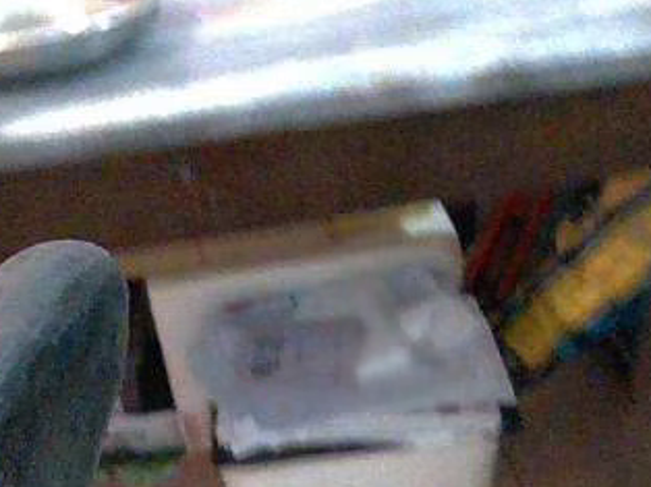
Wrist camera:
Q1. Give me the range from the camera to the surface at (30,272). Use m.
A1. 0.086 m or so.

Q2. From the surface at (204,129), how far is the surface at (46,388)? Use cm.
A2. Close to 33.7 cm.

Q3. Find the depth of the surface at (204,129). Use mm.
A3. Somewhere near 403 mm.

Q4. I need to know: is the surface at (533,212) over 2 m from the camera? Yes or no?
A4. No.

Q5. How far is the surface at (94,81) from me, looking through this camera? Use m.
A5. The surface at (94,81) sits about 0.435 m away.

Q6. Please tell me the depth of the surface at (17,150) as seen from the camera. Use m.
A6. It's about 0.394 m away.

